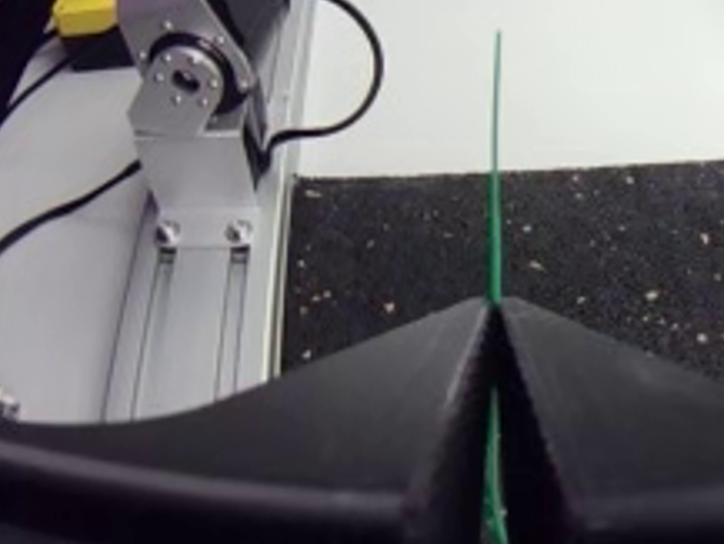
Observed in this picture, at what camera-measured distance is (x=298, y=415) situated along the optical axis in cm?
6.1

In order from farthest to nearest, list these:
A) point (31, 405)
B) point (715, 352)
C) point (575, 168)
point (575, 168), point (31, 405), point (715, 352)

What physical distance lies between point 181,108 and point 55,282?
0.527 ft

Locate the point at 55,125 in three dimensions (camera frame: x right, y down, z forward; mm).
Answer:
(-222, -94, 505)

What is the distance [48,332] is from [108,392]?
0.08m

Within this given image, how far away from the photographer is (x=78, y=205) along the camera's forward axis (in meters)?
0.46

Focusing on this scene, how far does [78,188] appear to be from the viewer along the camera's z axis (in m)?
0.47

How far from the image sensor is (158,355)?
1.185ft

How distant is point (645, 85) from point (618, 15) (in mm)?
88

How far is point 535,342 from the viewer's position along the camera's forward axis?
0.09 meters

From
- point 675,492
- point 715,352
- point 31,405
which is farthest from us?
point 31,405

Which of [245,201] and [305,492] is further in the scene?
[245,201]

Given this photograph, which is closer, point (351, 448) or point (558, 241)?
point (351, 448)

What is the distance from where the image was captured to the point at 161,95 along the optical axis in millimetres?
332

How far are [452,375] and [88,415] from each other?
0.34 metres

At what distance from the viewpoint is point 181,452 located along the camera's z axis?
0.05m

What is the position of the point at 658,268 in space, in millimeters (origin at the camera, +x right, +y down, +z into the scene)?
(159, 2, 390)

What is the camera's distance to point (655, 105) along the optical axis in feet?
1.58

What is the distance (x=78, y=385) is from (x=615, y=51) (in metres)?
0.43

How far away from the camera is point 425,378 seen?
73 mm

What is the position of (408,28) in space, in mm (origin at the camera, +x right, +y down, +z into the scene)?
(33, -182, 550)

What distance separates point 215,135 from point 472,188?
15.7cm

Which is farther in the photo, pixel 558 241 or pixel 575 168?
pixel 575 168
